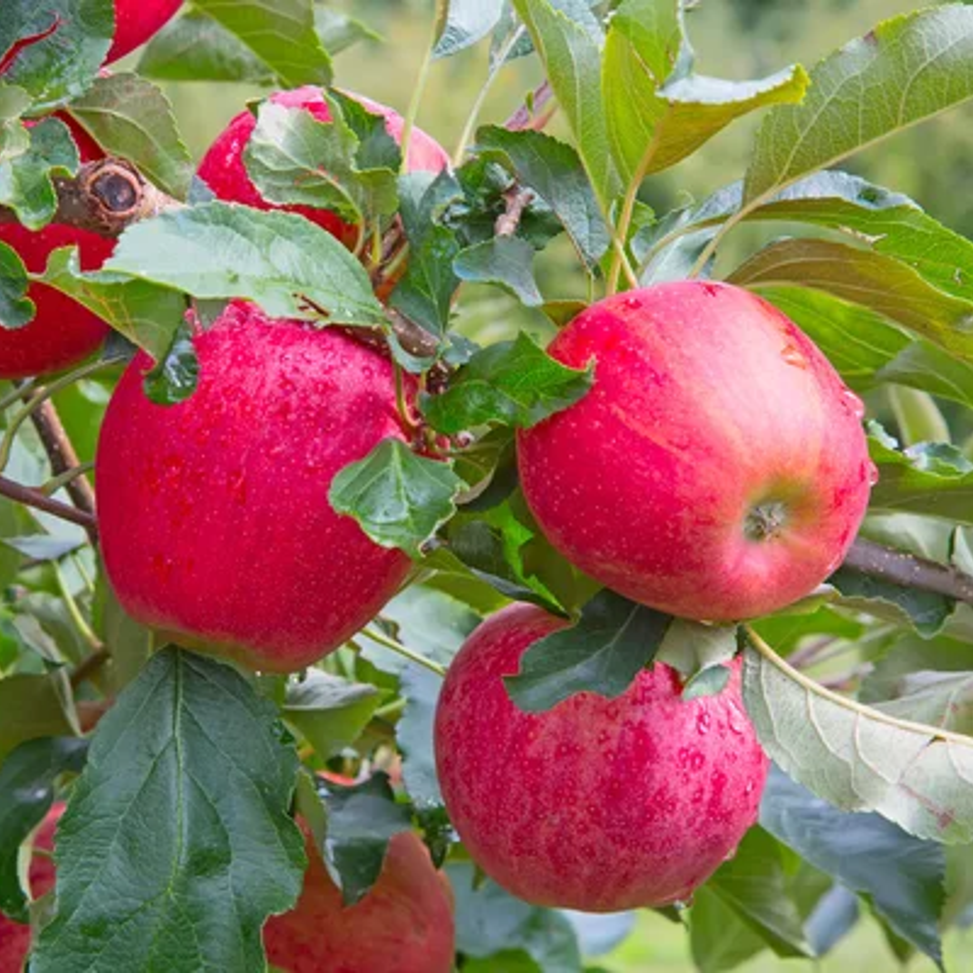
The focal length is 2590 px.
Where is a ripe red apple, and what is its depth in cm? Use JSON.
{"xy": [249, 492], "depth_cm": 53.4}
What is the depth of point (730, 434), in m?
0.503
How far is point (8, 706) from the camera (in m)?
0.649
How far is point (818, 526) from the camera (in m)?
0.515
